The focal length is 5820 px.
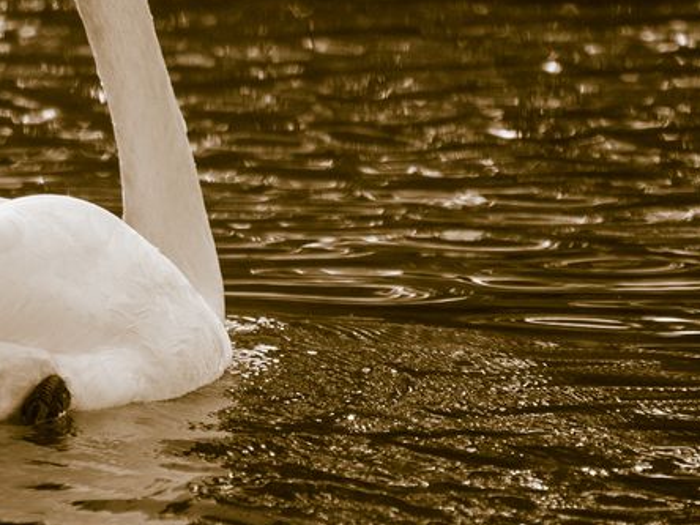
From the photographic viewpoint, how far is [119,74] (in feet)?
60.3

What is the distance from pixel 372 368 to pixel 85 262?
1.75 m

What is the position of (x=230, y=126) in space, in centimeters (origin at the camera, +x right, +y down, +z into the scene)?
(-51, -58, 2495)

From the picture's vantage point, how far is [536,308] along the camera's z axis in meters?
19.4

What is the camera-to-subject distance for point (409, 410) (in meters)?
16.8

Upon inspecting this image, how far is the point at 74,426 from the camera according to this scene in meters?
16.4

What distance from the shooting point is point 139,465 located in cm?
1589

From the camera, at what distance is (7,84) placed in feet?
86.8

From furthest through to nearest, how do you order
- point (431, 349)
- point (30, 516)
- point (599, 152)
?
1. point (599, 152)
2. point (431, 349)
3. point (30, 516)

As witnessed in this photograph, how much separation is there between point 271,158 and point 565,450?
7.79 meters

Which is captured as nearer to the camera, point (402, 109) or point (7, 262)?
point (7, 262)

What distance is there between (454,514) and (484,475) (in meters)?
0.63

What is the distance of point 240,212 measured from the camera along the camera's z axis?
22.2 metres

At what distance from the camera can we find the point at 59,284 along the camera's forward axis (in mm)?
16071

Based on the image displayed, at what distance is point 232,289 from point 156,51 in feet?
5.64

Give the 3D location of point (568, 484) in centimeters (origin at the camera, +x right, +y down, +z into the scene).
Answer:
(58, 59, 1548)

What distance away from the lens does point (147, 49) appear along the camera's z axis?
18.5m

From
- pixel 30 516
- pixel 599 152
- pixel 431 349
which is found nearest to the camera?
pixel 30 516

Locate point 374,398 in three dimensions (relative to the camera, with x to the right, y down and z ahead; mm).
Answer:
(72, 399, 17152)

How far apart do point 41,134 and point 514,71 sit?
10.5ft

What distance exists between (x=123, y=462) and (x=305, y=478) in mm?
586

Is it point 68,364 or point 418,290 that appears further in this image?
point 418,290

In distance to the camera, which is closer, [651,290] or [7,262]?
[7,262]
